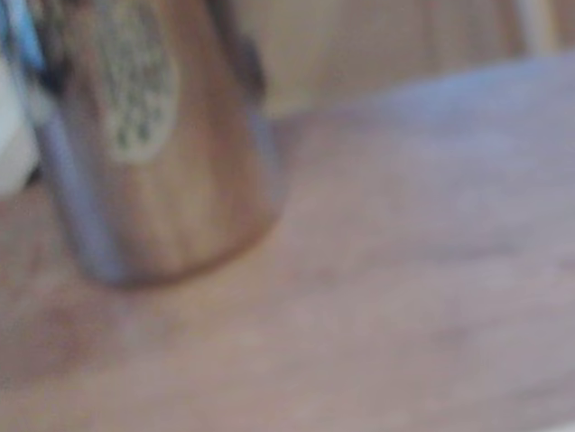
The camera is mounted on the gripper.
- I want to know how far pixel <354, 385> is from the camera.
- around 357 millimeters
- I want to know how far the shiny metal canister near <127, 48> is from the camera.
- around 417 millimeters
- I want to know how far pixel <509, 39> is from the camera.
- around 1883 millimeters
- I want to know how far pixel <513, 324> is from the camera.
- around 363 millimeters
